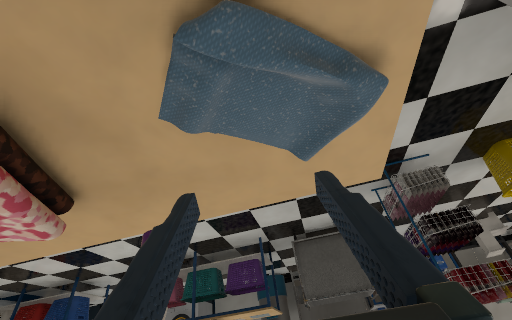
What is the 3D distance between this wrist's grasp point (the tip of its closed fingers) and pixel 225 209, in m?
0.666

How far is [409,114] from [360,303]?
12.287 ft

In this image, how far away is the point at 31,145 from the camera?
0.494 m

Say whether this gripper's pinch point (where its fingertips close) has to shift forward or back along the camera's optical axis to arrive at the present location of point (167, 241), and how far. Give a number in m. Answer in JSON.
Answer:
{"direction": "back", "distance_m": 0.053}

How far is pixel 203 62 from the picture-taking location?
376 millimetres

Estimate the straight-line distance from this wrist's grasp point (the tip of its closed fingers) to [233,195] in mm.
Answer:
589

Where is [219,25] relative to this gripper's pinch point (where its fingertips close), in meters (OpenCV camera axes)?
(-0.048, -0.199, 0.152)

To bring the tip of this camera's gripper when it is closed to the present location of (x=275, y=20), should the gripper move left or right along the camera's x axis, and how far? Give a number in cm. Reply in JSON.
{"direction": "right", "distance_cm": 2.8}

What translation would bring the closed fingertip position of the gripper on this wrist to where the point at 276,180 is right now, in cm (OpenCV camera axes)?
(5.9, 3.7, 54.2)

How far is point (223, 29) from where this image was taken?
323 mm

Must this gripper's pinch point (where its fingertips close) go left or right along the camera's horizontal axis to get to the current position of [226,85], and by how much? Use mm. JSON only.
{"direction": "left", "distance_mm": 52}

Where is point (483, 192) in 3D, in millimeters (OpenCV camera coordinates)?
(2756, 394, 2952)

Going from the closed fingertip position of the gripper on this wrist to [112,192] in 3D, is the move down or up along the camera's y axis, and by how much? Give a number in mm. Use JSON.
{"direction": "down", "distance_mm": 65}

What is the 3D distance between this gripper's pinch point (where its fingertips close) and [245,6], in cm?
27.8

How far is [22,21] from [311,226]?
3.158 metres

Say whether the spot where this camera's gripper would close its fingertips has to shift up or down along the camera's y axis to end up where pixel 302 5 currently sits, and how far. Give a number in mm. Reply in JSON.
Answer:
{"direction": "up", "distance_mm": 246}

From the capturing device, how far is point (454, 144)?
81.69 inches

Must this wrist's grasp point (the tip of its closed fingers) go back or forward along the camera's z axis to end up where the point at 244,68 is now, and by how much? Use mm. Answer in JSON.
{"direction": "forward", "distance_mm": 239}

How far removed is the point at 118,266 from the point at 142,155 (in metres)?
3.622

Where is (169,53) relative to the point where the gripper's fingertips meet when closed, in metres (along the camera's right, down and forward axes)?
(-0.136, -0.190, 0.216)
